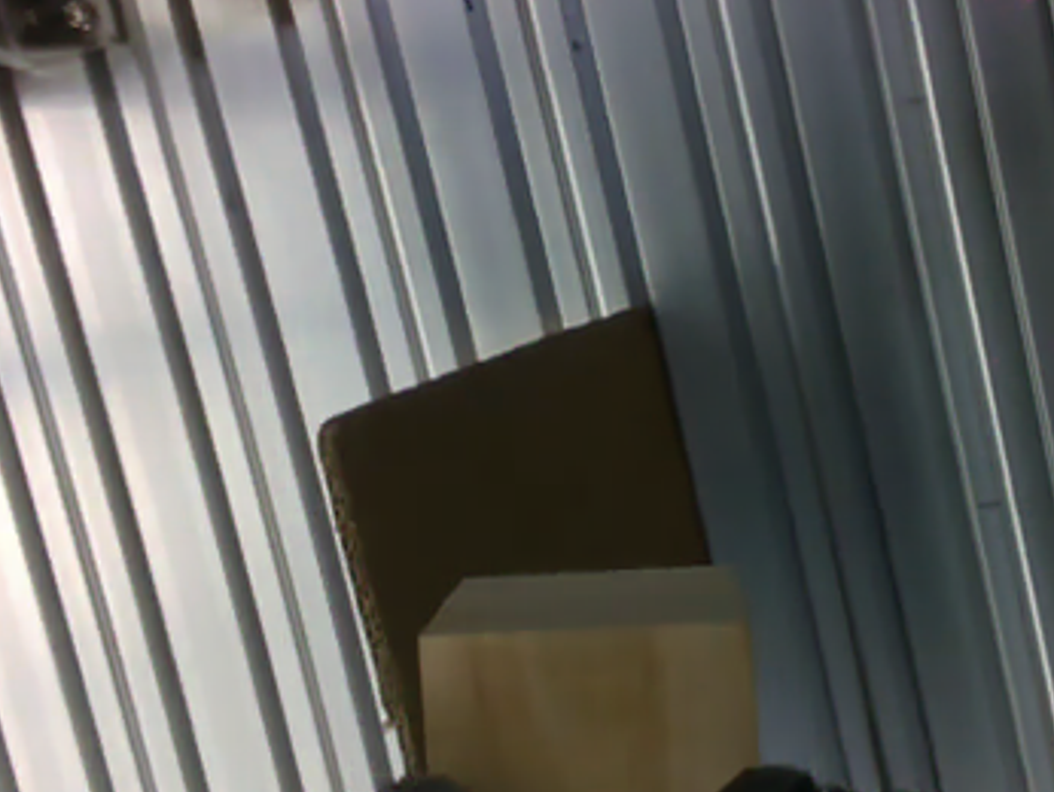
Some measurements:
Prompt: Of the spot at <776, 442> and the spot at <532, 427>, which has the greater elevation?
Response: The spot at <532, 427> is higher.

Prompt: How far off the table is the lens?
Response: It's 602 mm up.

